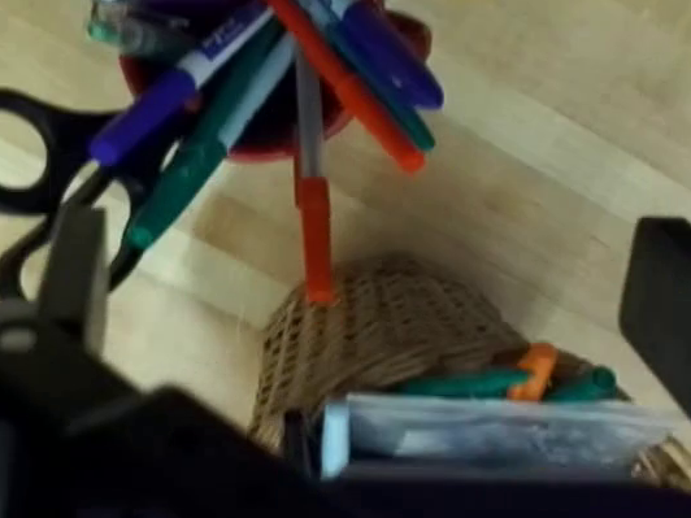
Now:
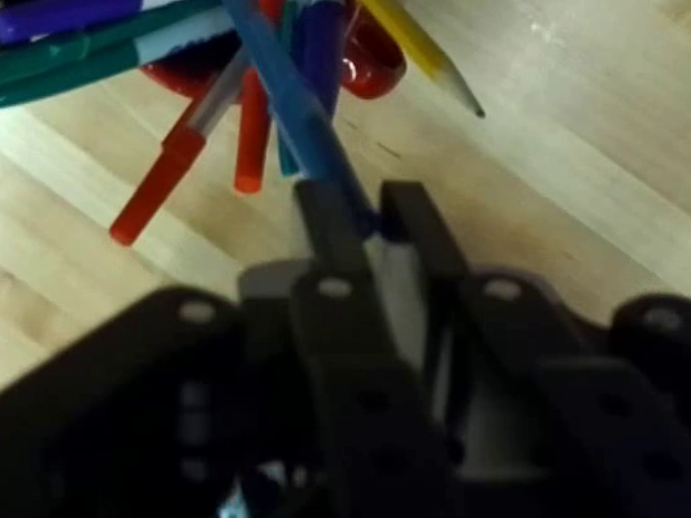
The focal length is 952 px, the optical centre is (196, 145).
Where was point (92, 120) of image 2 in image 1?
hidden
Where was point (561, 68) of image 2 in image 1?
[518, 43]
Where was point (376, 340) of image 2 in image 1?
on the gripper
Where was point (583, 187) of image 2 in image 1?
[543, 143]
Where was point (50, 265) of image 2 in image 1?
hidden
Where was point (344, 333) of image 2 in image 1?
on the gripper
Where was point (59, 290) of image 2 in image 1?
hidden
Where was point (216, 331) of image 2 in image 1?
on the gripper
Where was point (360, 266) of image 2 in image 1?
on the gripper
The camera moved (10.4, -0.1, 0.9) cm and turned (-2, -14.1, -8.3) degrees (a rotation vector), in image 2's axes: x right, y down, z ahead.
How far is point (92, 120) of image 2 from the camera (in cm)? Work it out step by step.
In image 1: hidden, so can't triangulate
Depth by eye ≈ 41.3 cm
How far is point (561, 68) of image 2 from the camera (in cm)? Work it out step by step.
In image 1: (518, 43)
Lens distortion: small
With the camera's turn undone = (518, 43) rotated by (2, 14.1, 8.3) degrees = (827, 66)
Disparity in x = 827 − 561 = 266 px
Pixels from centre = 827 − 196 = 631 px
Depth = (focal length × move right − pixels from centre × move ahead) / disparity = (952 × 10.4 − 631 × 0.9) / 266 = (9900.8 − 567.9) / 266 = 9332.9 / 266 = 35.1 cm
